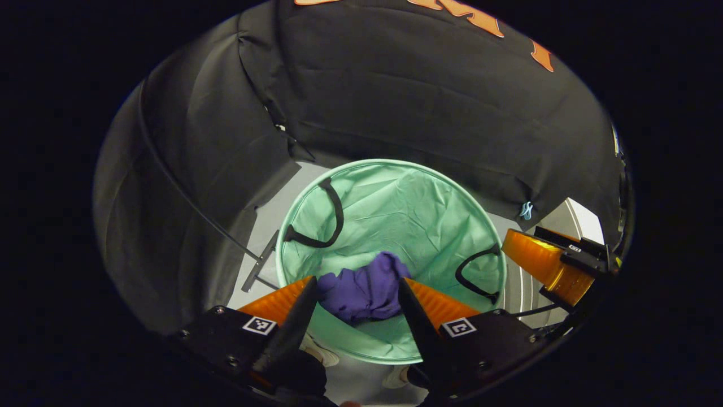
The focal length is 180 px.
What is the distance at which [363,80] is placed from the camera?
0.480 meters

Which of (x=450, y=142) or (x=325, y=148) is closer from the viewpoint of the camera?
(x=450, y=142)

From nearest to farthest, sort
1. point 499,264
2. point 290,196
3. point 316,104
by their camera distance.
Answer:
point 499,264, point 316,104, point 290,196

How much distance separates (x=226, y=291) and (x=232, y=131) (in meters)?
0.749

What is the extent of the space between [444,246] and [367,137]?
56.2 centimetres

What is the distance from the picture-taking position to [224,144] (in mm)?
511

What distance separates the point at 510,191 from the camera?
2.115ft

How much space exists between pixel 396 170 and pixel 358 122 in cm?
44.7

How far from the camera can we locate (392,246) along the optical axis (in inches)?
19.40

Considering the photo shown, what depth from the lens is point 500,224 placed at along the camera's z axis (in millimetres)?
771

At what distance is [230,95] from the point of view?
1.370 ft

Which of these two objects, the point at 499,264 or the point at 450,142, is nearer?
the point at 499,264

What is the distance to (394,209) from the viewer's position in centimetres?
40.3

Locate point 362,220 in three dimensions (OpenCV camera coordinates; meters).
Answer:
(0.006, 0.036, 0.402)

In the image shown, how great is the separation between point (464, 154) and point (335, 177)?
0.630 meters

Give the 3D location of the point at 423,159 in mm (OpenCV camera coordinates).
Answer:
(278, -232, 737)

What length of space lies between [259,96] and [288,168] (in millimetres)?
444

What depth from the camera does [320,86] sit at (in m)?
0.531

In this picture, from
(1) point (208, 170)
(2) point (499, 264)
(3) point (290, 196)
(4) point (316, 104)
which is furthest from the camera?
(3) point (290, 196)

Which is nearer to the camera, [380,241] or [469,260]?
[469,260]

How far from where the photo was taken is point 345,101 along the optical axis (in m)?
0.574

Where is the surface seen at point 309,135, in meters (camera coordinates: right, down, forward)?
(-0.240, -0.377, 0.767)

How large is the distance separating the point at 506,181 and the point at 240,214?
1.220 meters
